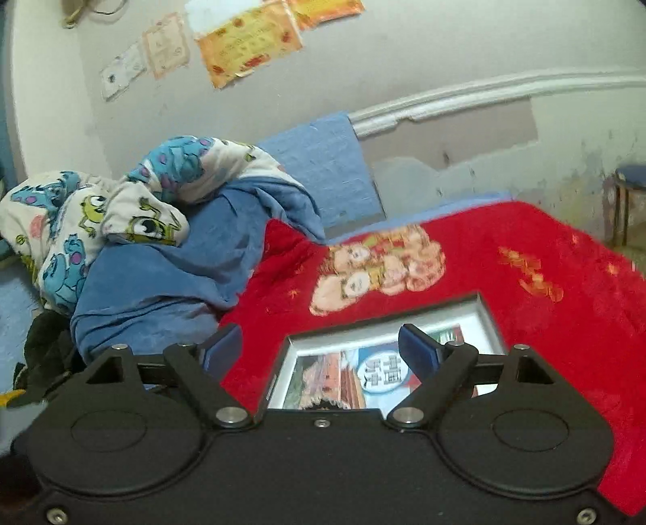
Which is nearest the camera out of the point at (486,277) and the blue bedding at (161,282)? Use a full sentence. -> Depth-wise, of the point at (486,277) and the blue bedding at (161,282), the nearer is the point at (486,277).
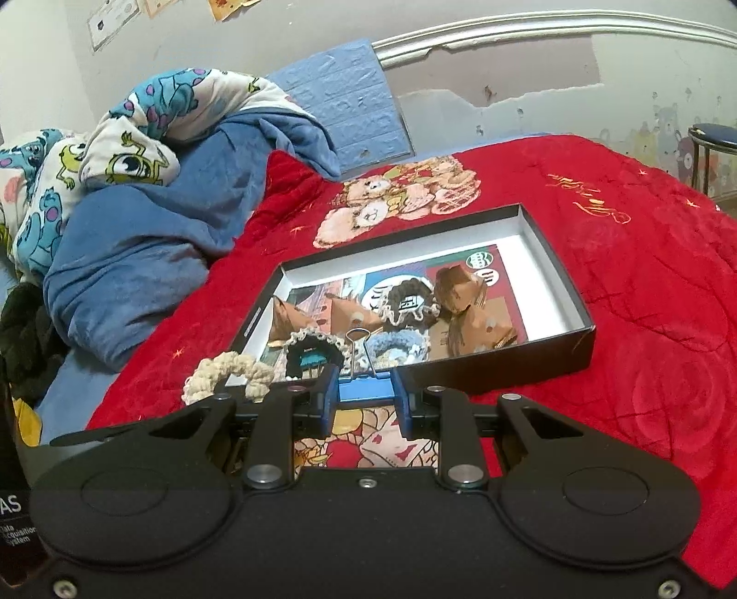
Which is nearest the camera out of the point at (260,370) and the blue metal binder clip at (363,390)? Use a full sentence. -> Depth-wise, of the point at (260,370) and the blue metal binder clip at (363,390), the nearer is the blue metal binder clip at (363,390).
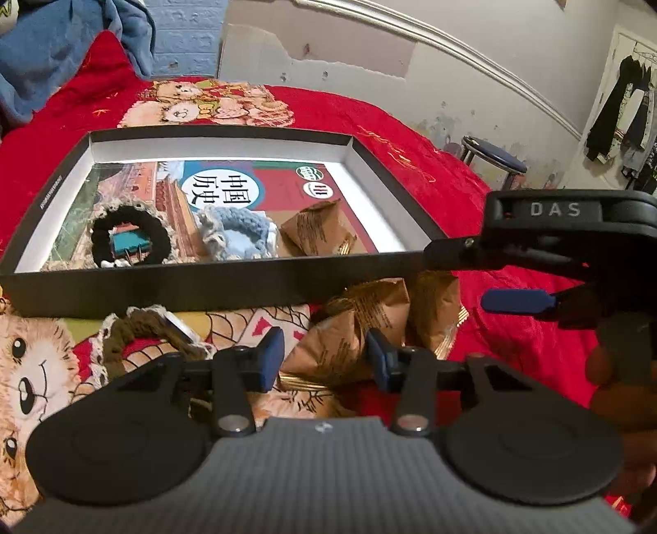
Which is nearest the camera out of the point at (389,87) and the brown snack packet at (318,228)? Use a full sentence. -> Depth-wise, of the point at (389,87) and the brown snack packet at (318,228), the nearer is the brown snack packet at (318,228).
